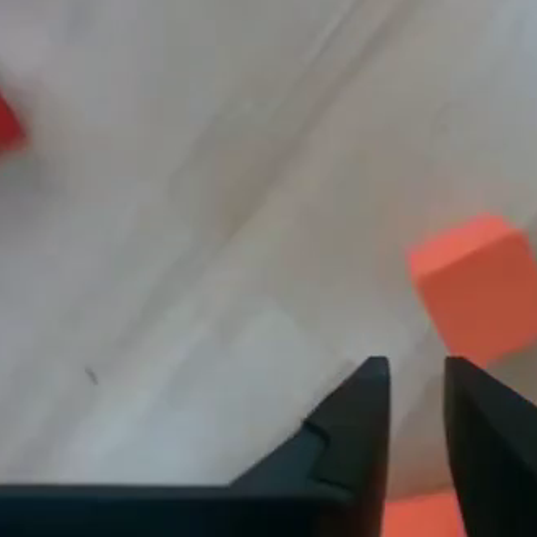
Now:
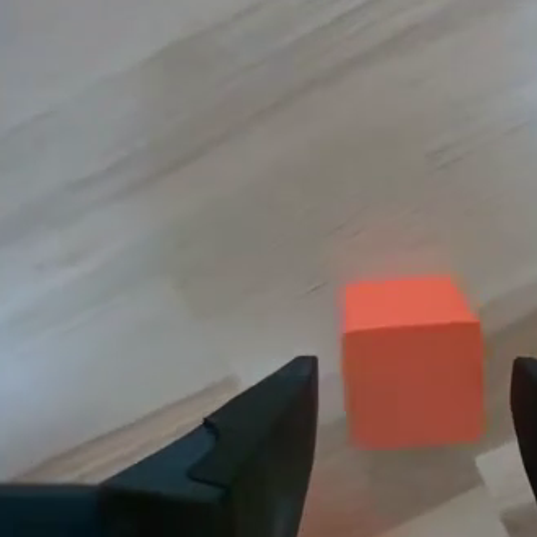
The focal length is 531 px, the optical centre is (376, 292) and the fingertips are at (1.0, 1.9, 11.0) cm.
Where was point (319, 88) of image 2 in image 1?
[329, 106]
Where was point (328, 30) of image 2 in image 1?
[321, 57]
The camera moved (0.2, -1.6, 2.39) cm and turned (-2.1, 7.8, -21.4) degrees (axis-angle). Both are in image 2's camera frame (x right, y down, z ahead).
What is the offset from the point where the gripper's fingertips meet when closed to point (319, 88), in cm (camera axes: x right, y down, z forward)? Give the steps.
In image 1: (329, 106)
Lens distortion: small
Corrected for the turn = (329, 106) rotated by (2.1, -7.8, 21.4) degrees = (333, 64)
Disparity in y = 64 - 88 = -24 px
Pixels from centre = 64 - 292 = -228 px
Depth = (focal length × move down - pixels from centre × move ahead) / disparity = (531 × (-1.6) - (-228) × 2.39) / (-24) = (-849.6 - (-544.92)) / (-24) = -304.68 / (-24) = 12.7 cm
Right of the camera = (x - centre x) × depth / focal length = (319 - 376) × 12.7 / 531 = -1.4 cm
Down from the camera = (y - centre y) × depth / focal length = (88 - 292) × 12.7 / 531 = -4.9 cm
Offset = (right, down, depth) - fingertips = (-1.4, -4.9, 12.7) - (1.0, 1.9, 11.0) = (-2.4, -6.8, 1.7) cm
Between the fingers? no
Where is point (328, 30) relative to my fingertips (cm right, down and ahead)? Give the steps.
In image 1: (321, 57)
Lens distortion: small
Corrected for the turn = (321, 57) rotated by (2.1, -7.8, 21.4) degrees = (344, 13)
Disparity in y = 13 - 30 = -17 px
Pixels from centre = 13 - 292 = -279 px
Depth = (focal length × move down - pixels from centre × move ahead) / disparity = (531 × (-1.6) - (-279) × 2.39) / (-17) = (-849.6 - (-666.81)) / (-17) = -182.79 / (-17) = 10.8 cm
Right of the camera = (x - centre x) × depth / focal length = (328 - 376) × 10.8 / 531 = -1.0 cm
Down from the camera = (y - centre y) × depth / focal length = (30 - 292) × 10.8 / 531 = -5.3 cm
Offset = (right, down, depth) - fingertips = (-1.0, -5.3, 10.8) - (1.0, 1.9, 11.0) = (-2.0, -7.2, -0.2) cm
Between the fingers? no
